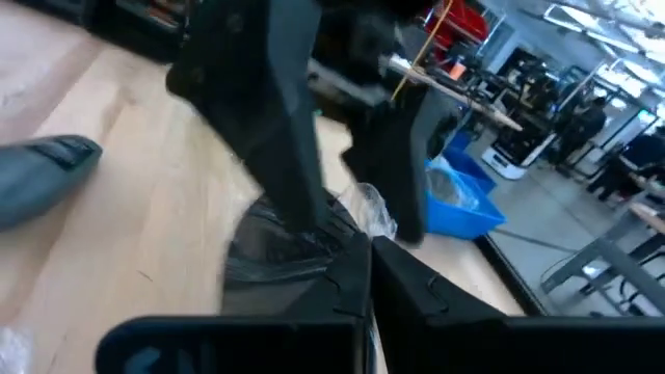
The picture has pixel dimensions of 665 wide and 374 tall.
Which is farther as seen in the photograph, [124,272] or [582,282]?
[582,282]

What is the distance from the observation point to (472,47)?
418.3 cm

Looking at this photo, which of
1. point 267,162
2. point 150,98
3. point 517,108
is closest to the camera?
point 267,162

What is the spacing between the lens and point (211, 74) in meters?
0.109

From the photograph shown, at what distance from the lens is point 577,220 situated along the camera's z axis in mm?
4004

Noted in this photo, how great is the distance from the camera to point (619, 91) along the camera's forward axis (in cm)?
394.4

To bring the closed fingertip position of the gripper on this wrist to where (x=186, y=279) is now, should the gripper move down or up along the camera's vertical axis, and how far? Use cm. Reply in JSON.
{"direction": "down", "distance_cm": 4.5}

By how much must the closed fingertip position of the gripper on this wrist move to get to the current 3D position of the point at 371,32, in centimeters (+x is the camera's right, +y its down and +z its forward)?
(0.7, -9.2, 4.9)

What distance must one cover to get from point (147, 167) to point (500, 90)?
171.44 inches

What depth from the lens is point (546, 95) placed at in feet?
12.817

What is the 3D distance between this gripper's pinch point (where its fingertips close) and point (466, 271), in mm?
368

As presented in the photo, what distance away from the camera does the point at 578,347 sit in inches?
1.39

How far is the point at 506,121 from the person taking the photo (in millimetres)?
2571

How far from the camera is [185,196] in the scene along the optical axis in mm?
297

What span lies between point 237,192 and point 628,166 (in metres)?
5.026

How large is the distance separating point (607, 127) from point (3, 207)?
17.200ft

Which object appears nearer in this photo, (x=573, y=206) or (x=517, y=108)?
(x=517, y=108)

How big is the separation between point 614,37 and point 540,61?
828mm

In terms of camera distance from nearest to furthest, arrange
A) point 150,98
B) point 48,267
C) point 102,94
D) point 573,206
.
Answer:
point 48,267
point 102,94
point 150,98
point 573,206

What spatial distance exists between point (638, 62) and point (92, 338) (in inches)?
215.33

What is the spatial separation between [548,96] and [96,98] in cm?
460.7

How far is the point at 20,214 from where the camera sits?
0.184 metres

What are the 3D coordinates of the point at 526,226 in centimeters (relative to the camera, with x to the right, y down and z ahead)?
(177.3, 34.2, 309.2)

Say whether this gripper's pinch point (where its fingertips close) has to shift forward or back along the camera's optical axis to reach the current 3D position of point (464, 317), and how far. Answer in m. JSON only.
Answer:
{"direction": "back", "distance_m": 0.052}

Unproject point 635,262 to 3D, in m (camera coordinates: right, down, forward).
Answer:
(1.921, 0.462, 2.130)

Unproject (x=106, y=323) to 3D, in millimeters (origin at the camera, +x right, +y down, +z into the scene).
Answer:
(-131, 77, 193)

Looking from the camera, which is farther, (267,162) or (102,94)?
(102,94)
